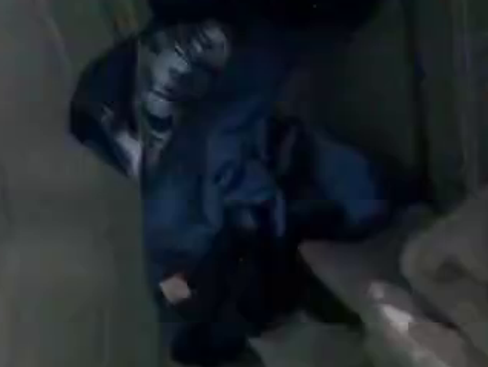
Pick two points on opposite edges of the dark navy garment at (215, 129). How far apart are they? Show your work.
Physical span: about 13.7 cm
Edge pixels: (172, 33), (294, 305)
Span in the image = sqrt((294 - 172)^2 + (305 - 33)^2) = 298 px
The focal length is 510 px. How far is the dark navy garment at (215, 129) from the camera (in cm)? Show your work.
Distance from the camera = focal length * physical span / span in the image = 510 * 13.7 / 298 = 23.4 cm
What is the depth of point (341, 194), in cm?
22.0
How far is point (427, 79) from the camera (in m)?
0.23
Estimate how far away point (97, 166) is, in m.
0.33
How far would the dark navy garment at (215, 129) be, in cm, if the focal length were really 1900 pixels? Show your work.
Distance from the camera = focal length * physical span / span in the image = 1900 * 13.7 / 298 = 87.3 cm
